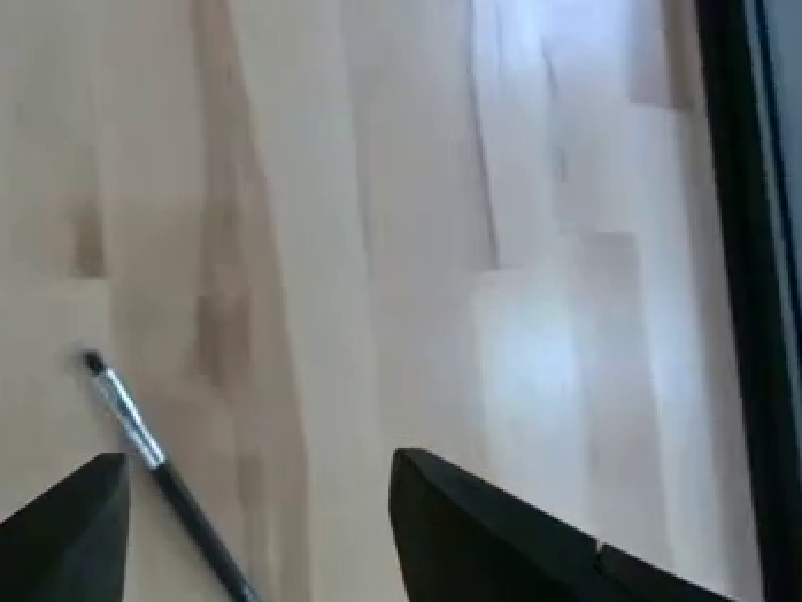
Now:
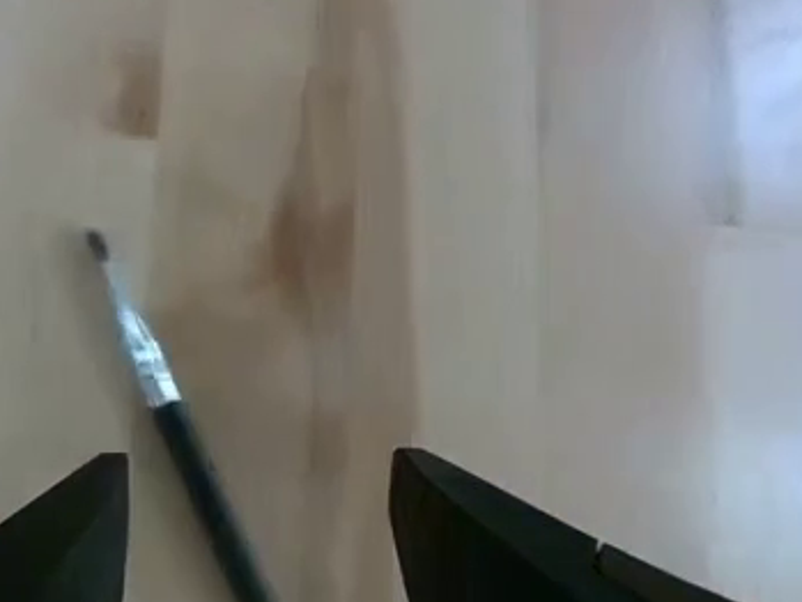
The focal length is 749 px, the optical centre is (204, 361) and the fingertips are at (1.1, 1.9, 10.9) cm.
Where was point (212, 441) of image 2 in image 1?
[190, 486]
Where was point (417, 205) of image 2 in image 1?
[289, 296]
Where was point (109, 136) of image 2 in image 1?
[71, 281]
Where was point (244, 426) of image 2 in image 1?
[203, 474]
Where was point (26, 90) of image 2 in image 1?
[5, 254]
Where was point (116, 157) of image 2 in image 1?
[79, 296]
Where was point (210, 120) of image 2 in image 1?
[141, 251]
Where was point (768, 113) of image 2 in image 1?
[509, 189]
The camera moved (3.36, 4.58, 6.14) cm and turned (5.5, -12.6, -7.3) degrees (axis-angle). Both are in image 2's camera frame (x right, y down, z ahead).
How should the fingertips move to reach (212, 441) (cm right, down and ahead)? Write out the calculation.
Same point in image 1: (190, 486)
Lens distortion: small
Corrected for the turn = (190, 486) rotated by (-5.5, 12.6, 7.3) degrees = (337, 572)
Disparity in y = 572 - 441 = 131 px
Pixels from centre = 572 - 361 = 211 px
Depth = (focal length · move down - pixels from centre · move ahead) / disparity = (749 · 4.58 - 211 · 6.14) / 131 = (3430.42 - 1295.54) / 131 = 2134.88 / 131 = 16.3 cm
Right of the camera = (x - centre x) · depth / focal length = (212 - 204) · 16.3 / 749 = 0.2 cm
Down from the camera = (y - centre y) · depth / focal length = (441 - 361) · 16.3 / 749 = 1.7 cm
Offset = (right, down, depth) - fingertips = (0.2, 1.7, 16.3) - (1.1, 1.9, 10.9) = (-0.9, -0.2, 5.4) cm
Between the fingers? no
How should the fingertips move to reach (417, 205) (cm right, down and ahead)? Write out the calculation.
Same point in image 1: (289, 296)
Lens distortion: small
Corrected for the turn = (289, 296) rotated by (-5.5, 12.6, 7.3) degrees = (466, 389)
Disparity in y = 389 - 205 = 184 px
Pixels from centre = 389 - 361 = 28 px
Depth = (focal length · move down - pixels from centre · move ahead) / disparity = (749 · 4.58 - 28 · 6.14) / 184 = (3430.42 - 171.92) / 184 = 3258.5 / 184 = 17.7 cm
Right of the camera = (x - centre x) · depth / focal length = (417 - 204) · 17.7 / 749 = 5.0 cm
Down from the camera = (y - centre y) · depth / focal length = (205 - 361) · 17.7 / 749 = -3.7 cm
Offset = (right, down, depth) - fingertips = (5.0, -3.7, 17.7) - (1.1, 1.9, 10.9) = (3.9, -5.6, 6.8) cm
Between the fingers? no
